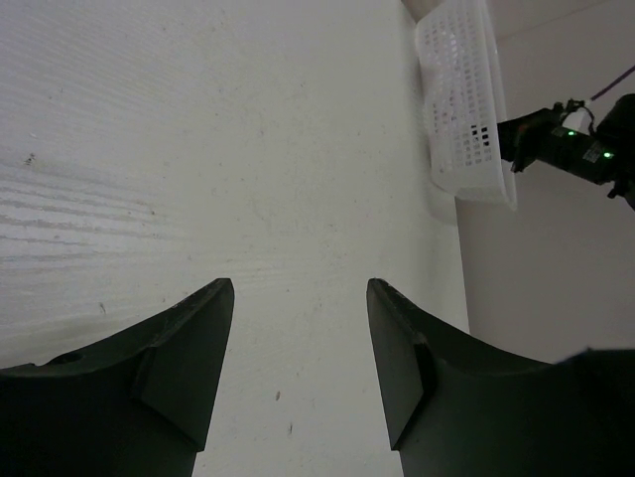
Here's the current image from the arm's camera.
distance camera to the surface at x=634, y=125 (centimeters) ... 50.9
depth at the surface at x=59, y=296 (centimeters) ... 15.0
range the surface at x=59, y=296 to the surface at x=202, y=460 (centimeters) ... 11.1
